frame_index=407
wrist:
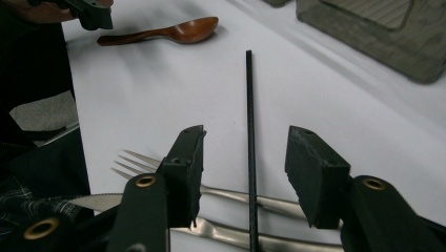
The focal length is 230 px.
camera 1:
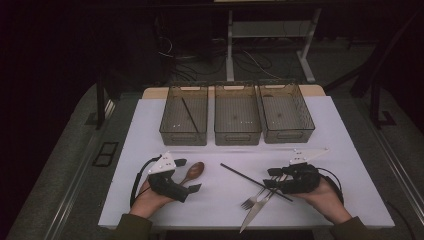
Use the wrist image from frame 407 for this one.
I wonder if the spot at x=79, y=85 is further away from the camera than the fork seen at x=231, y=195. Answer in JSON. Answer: {"answer": true}
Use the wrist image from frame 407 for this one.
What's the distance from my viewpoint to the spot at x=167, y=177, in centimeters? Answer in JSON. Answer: {"answer_cm": 7.1}
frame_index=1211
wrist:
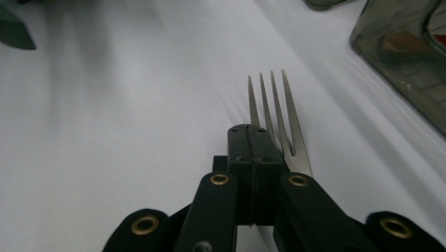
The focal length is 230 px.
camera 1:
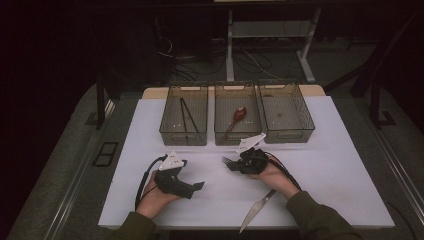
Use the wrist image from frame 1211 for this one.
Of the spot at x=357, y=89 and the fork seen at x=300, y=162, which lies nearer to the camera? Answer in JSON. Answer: {"answer": "fork seen at x=300, y=162"}
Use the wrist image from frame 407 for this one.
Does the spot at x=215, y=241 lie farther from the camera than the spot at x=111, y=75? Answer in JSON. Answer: {"answer": false}
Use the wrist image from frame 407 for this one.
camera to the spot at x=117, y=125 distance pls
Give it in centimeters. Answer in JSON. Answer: {"answer_cm": 22.5}
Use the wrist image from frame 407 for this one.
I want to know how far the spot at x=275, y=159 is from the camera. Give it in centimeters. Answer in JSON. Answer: {"answer_cm": 16.6}
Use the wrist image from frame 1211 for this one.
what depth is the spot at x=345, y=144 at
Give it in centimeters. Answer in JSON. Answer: {"answer_cm": 11.2}
